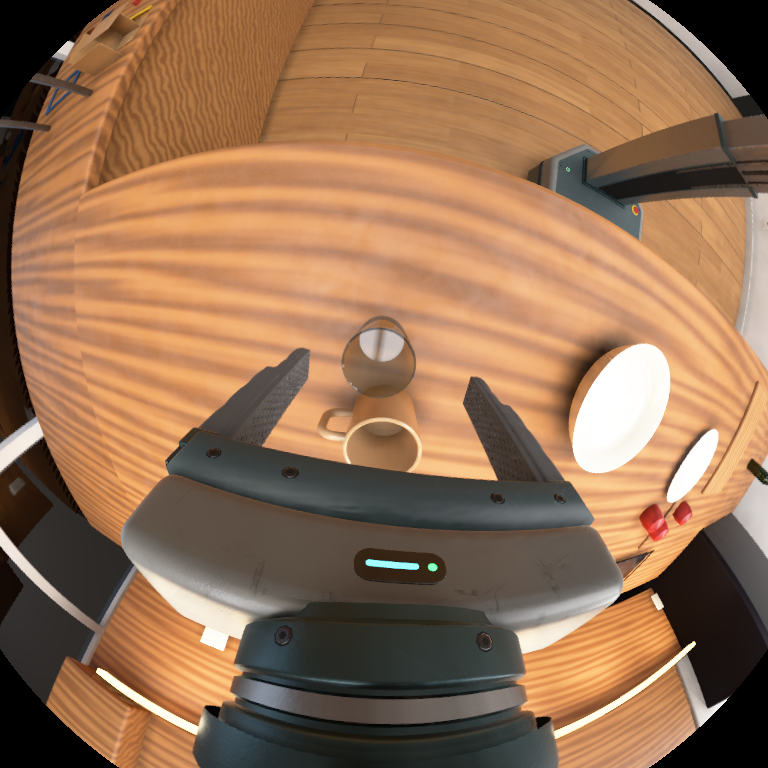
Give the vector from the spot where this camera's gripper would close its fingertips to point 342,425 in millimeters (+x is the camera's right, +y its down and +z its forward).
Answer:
(-63, 64, 188)

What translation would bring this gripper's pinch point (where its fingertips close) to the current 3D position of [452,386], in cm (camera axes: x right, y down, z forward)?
(8.8, 0.8, 16.1)

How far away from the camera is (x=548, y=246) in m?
0.290

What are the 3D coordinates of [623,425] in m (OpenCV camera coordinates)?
(0.427, 0.074, 0.370)

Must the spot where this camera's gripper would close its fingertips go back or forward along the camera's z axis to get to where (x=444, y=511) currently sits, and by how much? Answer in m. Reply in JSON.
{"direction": "back", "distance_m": 0.142}

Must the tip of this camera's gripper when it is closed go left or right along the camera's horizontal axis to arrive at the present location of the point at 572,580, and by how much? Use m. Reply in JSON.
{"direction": "right", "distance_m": 0.041}

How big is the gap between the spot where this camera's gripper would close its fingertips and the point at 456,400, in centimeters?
19.6

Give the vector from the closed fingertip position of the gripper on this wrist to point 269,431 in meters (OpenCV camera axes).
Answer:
(-0.063, 0.030, -0.073)

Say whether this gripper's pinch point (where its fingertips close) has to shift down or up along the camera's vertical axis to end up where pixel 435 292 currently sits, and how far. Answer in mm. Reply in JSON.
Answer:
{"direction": "up", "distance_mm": 105}

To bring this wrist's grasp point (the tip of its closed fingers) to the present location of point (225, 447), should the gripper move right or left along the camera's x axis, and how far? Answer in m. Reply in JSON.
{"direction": "left", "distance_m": 0.050}

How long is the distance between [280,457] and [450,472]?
397 millimetres

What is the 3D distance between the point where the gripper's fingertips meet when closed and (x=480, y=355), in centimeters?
19.1

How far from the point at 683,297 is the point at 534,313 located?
1.200 feet

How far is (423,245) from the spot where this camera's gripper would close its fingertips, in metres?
0.187

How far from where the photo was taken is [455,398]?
37.6 centimetres

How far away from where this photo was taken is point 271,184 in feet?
0.883

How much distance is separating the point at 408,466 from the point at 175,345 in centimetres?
38.8

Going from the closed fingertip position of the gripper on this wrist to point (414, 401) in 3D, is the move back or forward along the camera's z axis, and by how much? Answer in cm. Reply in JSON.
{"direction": "forward", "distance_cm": 17.1}

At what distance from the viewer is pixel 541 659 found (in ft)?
2.096

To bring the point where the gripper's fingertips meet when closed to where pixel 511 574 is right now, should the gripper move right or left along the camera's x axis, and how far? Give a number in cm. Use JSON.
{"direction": "right", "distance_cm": 2.4}
